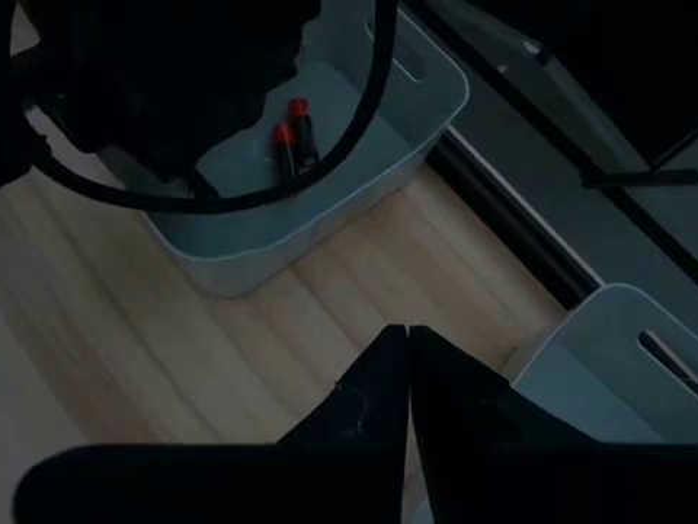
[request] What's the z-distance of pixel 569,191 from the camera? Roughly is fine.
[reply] 57 in
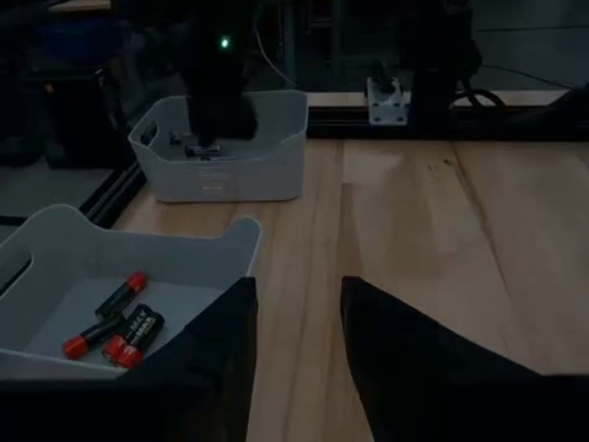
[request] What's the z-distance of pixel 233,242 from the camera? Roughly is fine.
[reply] 12 in
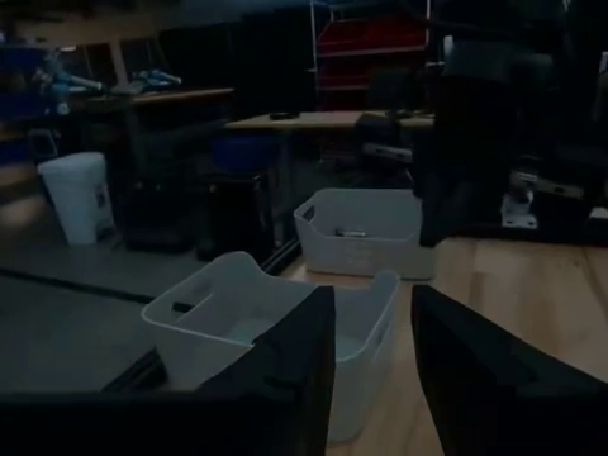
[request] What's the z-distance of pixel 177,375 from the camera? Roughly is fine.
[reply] 13 in
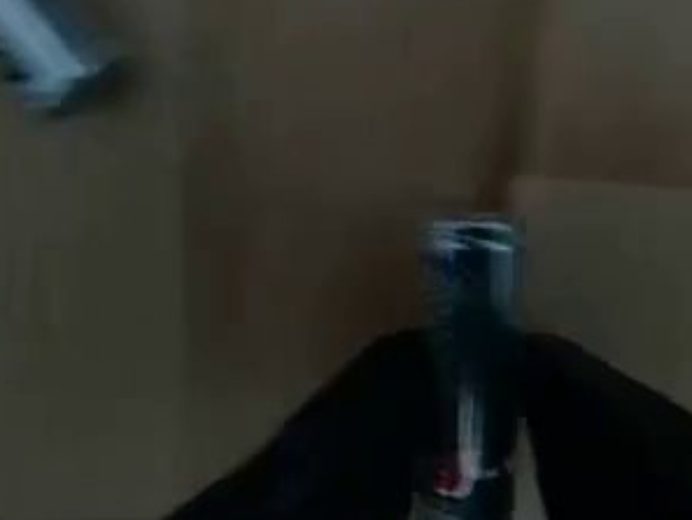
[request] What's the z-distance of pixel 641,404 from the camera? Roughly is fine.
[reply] 3 in
